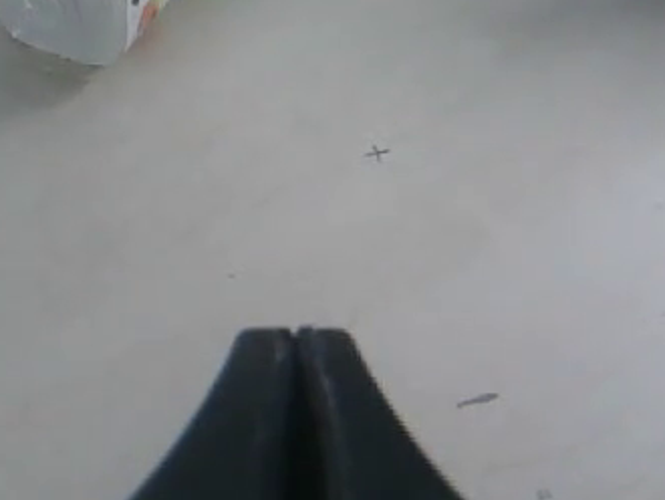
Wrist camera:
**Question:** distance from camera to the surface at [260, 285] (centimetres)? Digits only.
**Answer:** 32.7

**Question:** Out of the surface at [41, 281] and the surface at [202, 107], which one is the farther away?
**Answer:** surface at [202, 107]

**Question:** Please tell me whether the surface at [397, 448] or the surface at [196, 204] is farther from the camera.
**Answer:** surface at [196, 204]

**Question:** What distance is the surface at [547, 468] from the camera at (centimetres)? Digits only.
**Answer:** 29.7

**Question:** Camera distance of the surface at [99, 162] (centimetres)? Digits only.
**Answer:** 35.5

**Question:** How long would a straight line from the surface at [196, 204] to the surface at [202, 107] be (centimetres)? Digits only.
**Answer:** 5.0

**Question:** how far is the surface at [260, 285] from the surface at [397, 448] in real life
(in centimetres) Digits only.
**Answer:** 23.8

